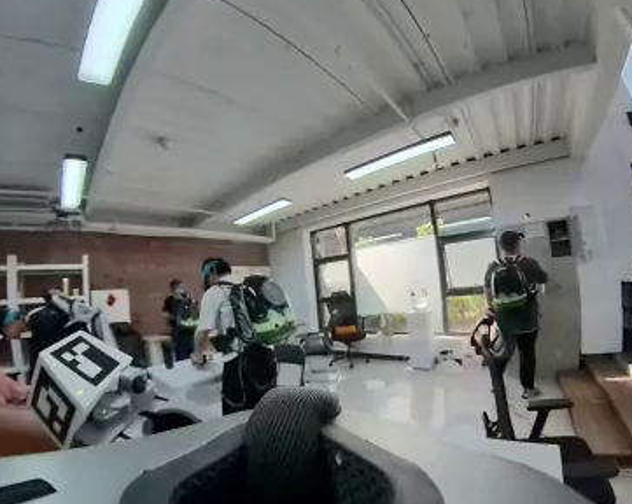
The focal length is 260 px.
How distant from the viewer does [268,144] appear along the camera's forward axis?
278.7cm

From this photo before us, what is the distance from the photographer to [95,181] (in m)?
2.288

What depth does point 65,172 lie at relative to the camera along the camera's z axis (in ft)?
5.615

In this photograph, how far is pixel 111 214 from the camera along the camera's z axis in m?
3.497

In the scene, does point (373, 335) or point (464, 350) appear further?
point (373, 335)

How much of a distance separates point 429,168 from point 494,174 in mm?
948

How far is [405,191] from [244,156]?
2582 millimetres

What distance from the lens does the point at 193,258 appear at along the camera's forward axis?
4.575 metres

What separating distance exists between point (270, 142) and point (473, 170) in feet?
9.428

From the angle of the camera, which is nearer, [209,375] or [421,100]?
[209,375]

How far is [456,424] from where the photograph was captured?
2.029 metres

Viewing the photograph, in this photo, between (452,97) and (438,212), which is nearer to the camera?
(452,97)

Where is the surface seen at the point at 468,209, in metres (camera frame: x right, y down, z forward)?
(2.382, -0.700, 3.893)

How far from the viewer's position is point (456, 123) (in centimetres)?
265.9

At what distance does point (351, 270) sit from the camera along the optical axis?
5063 mm

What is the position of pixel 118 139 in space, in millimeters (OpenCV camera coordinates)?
(-1864, -1140, 2067)

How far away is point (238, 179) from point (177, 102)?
166.0 centimetres

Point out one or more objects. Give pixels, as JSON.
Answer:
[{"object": "dark mesh strap", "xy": [282, 466]}]
